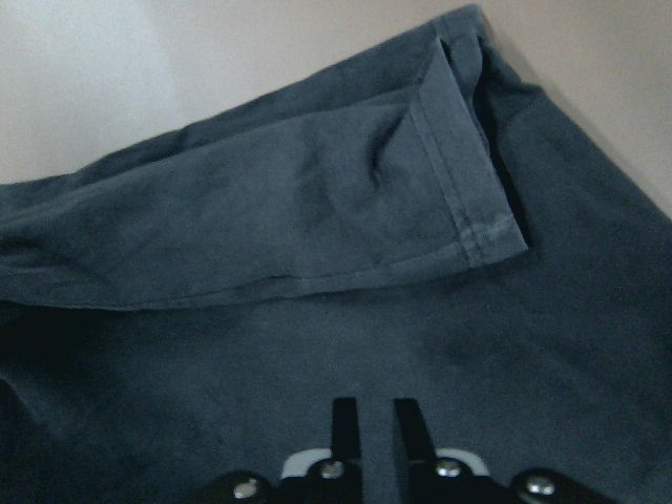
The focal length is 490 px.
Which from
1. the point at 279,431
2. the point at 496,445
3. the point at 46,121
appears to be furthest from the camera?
the point at 46,121

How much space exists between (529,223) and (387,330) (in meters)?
0.092

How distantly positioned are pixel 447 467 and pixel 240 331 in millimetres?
188

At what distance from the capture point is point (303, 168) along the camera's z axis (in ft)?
0.889

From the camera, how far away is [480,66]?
0.251 meters

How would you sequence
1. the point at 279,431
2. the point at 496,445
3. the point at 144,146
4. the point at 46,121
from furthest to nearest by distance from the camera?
the point at 46,121 > the point at 144,146 > the point at 279,431 > the point at 496,445

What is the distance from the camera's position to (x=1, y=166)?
1.127 ft

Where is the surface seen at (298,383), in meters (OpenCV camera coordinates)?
(-0.022, 0.075, 0.272)

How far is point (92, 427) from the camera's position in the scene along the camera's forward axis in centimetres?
28.6

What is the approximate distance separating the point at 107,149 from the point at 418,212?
0.692 ft

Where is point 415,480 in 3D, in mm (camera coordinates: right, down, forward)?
(18, 54, 114)

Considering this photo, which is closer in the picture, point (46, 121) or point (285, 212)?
point (285, 212)

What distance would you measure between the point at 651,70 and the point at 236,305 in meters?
0.254

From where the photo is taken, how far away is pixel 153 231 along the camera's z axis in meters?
0.293

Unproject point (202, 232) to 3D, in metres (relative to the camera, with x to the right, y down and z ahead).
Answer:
(-0.080, -0.011, 0.288)

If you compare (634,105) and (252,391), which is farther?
(252,391)

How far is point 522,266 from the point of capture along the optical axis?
9.76 inches

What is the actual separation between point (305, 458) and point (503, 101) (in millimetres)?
215

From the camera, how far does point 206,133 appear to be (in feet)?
0.970

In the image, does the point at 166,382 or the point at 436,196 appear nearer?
the point at 436,196

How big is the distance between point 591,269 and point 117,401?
0.902ft

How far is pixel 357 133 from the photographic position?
10.27 inches

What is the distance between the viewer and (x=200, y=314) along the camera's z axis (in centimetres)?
30.2
